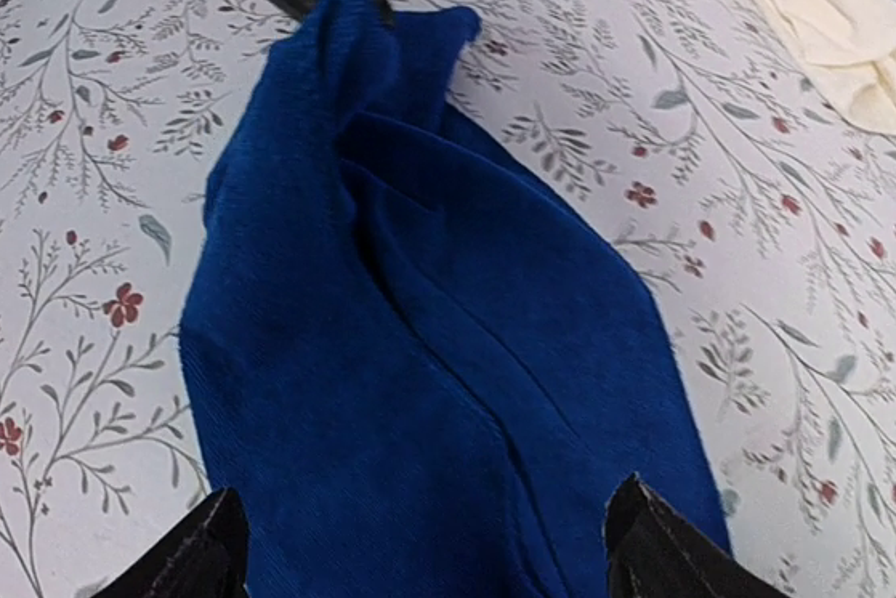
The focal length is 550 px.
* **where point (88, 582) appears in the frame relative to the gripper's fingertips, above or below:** Below.
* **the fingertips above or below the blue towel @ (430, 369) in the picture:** Below.
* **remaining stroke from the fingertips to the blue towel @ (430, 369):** 3.8 in.
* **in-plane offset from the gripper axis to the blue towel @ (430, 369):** Right: 0.1 in, down: 1.6 in.
